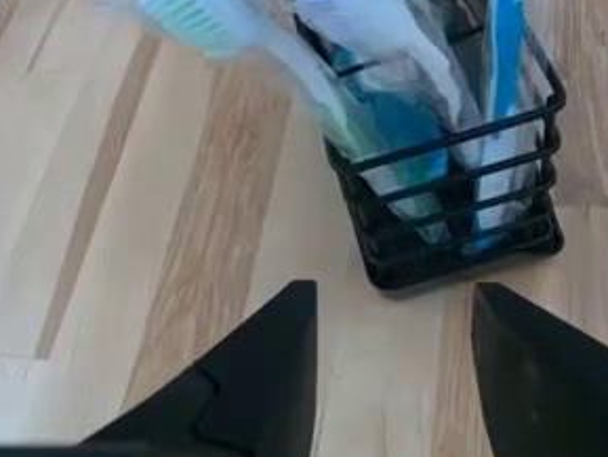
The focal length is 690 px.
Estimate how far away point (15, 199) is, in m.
0.366
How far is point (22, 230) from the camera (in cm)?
35.4
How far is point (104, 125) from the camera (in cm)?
38.0
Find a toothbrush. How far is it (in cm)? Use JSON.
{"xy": [505, 3], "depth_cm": 20.5}
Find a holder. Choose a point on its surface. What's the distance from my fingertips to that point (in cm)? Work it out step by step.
Where the fingertips would meet: at (397, 307), depth ≈ 10.9 cm
Holder: at (407, 262), depth ≈ 27.8 cm
Ahead = object depth - fingertip depth = 27.8 - 10.9 = 16.9 cm
Right of the fingertips ≈ 2.0 cm
Down from the fingertips ≈ 1.0 cm
Distance = √(ahead² + right² + down²) = √(16.9² + 2.0² + 1.0²) = 17.0 cm
